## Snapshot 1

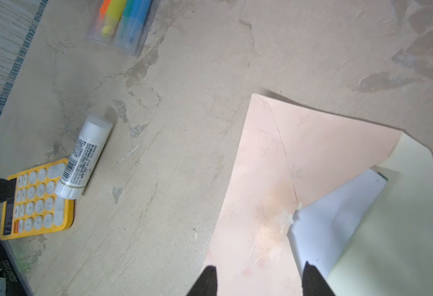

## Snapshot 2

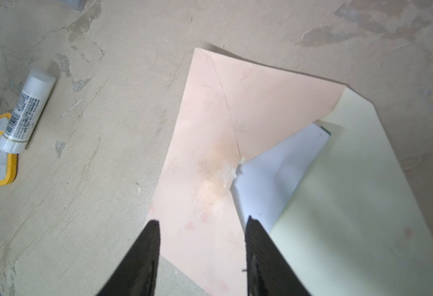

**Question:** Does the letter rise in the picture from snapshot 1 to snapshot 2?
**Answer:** Yes.

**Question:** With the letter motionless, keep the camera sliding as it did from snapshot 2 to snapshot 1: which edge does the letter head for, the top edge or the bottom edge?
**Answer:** The bottom edge.

